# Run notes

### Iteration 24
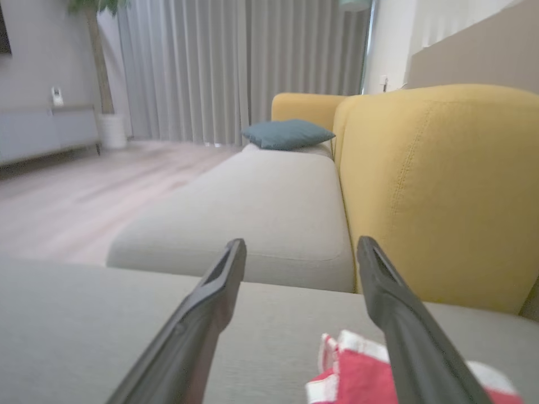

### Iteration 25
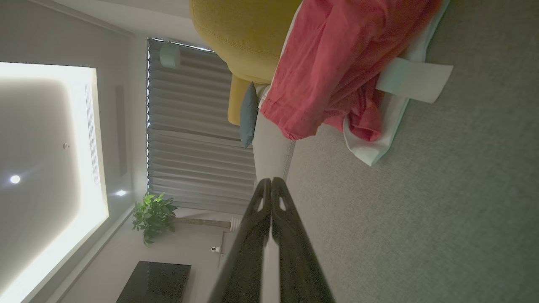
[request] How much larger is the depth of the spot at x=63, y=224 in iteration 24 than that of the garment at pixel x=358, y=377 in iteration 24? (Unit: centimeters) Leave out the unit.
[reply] 130.2
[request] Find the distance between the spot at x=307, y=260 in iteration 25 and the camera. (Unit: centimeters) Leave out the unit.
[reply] 6.3
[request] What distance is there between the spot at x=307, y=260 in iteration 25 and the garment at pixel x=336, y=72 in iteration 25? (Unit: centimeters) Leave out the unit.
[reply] 11.7
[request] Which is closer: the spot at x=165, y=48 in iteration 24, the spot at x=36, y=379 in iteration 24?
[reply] spot at x=36, y=379 in iteration 24
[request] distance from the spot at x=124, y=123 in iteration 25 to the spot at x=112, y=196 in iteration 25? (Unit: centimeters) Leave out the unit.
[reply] 125.7
